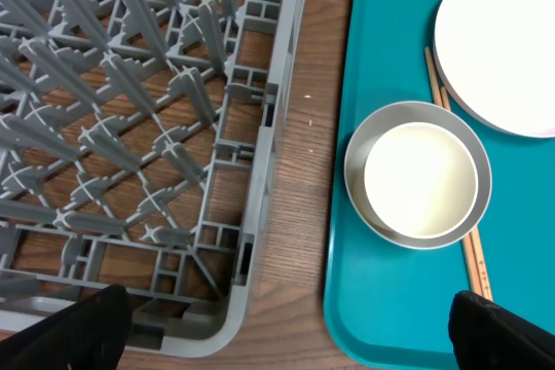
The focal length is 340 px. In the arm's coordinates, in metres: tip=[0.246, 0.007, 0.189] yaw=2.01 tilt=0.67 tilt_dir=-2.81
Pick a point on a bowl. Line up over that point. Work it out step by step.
Bowl: at (412, 135)
Spot straight below the gripper: (269, 271)
Gap right in the picture ≈ 0.090 m
Gap up in the picture ≈ 0.093 m
Picture right, in the arm's axes = (cos(yaw), sin(yaw)) = (cos(2.01), sin(2.01)) = (-0.425, 0.905)
Picture up, in the arm's axes = (-sin(yaw), cos(yaw)) = (-0.905, -0.425)
Move = gap right × picture right + gap up × picture up = 0.090 × (-0.425, 0.905) + 0.093 × (-0.905, -0.425) = (-0.122, 0.042) m
New position = tip + move = (0.246, 0.007) + (-0.122, 0.042) = (0.124, 0.049) m
Length of the move = √((-0.122)² + 0.042²) = 0.129 m
Lined up already (within 0.02 m)? 0.129 ≥ 0.02, so no
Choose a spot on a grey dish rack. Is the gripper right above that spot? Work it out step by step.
Grey dish rack: at (49, 32)
Spot straight below the gripper: (269, 271)
Gap right in the picture ≈ -0.199 m
Gap up in the picture ≈ 0.203 m
Picture right, in the arm's axes = (cos(yaw), sin(yaw)) = (cos(2.01), sin(2.01)) = (-0.425, 0.905)
Picture up, in the arm's axes = (-sin(yaw), cos(yaw)) = (-0.905, -0.425)
Move = gap right × picture right + gap up × picture up = -0.199 × (-0.425, 0.905) + 0.203 × (-0.905, -0.425) = (-0.099, -0.266) m
New position = tip + move = (0.246, 0.007) + (-0.099, -0.266) = (0.147, -0.259) m
Length of the move = √((-0.099)² + (-0.266)²) = 0.284 m
Lined up (within 0.02 m)? 0.284 ≥ 0.02, so no
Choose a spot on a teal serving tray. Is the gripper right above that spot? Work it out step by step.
Teal serving tray: at (550, 225)
Spot straight below the gripper: (269, 271)
Gap right in the picture ≈ 0.264 m
Gap up in the picture ≈ 0.043 m
Picture right, in the arm's axes = (cos(yaw), sin(yaw)) = (cos(2.01), sin(2.01)) = (-0.425, 0.905)
Picture up, in the arm's axes = (-sin(yaw), cos(yaw)) = (-0.905, -0.425)
Move = gap right × picture right + gap up × picture up = 0.264 × (-0.425, 0.905) + 0.043 × (-0.905, -0.425) = (-0.151, 0.221) m
New position = tip + move = (0.246, 0.007) + (-0.151, 0.221) = (0.095, 0.228) m
Length of the move = √((-0.151)² + 0.221²) = 0.268 m
Lined up (within 0.02 m)? 0.268 ≥ 0.02, so no
